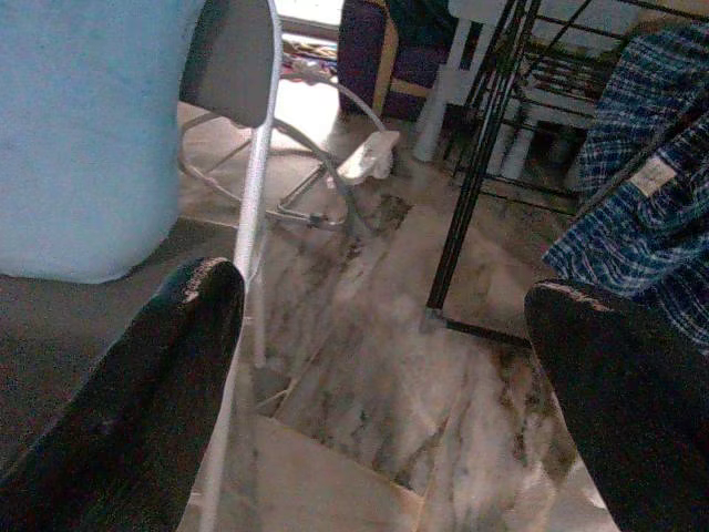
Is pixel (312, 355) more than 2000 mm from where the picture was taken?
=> nope
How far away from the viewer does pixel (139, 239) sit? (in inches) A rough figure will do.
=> 19 in
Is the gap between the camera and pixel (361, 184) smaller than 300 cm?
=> yep
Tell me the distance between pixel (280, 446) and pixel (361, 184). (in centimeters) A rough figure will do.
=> 93 cm
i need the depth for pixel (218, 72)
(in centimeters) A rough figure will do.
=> 46 cm
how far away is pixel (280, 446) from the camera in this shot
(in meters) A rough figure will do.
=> 0.80 m
